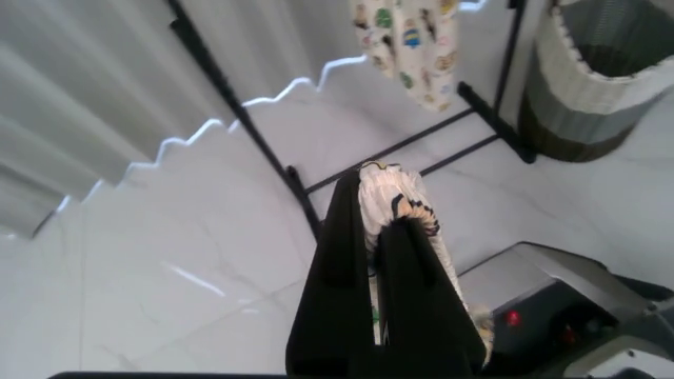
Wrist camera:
**Question:** Check: the point at (204,202) nearer than 60 centimeters to camera?
**Answer:** no

**Question:** Depth reading at the point at (286,306)?
**Answer:** roughly 101.5 centimeters

**Question:** how far away is the point at (291,215) from the point at (433,182)
**Answer:** roughly 48.7 centimeters

**Question:** Which of these is closer to the viewer: the point at (631,271) or the point at (235,175)?
**Answer:** the point at (631,271)

**Question:** Tell me the distance from the camera to the point at (291,215).
**Answer:** roughly 116.8 centimeters

**Question:** How far does the point at (286,306) sit from the point at (165,254)?
**Answer:** roughly 50.5 centimeters

